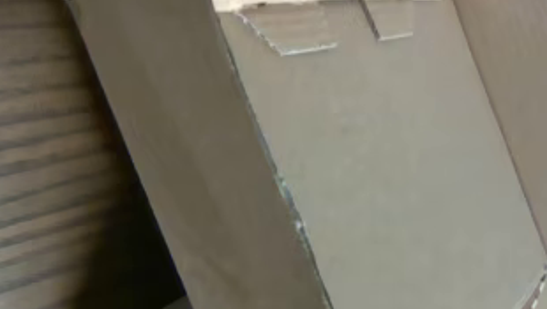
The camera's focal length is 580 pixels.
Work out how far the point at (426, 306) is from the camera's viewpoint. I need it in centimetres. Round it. Close to 20 centimetres.
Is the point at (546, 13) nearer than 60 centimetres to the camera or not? yes
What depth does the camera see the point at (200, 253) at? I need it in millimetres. The camera is 129 millimetres from the point at (200, 253).
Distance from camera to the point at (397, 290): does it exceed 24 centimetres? no
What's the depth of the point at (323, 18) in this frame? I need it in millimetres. 203 millimetres, roughly.
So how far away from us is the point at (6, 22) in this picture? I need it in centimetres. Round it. It's about 13 centimetres away.
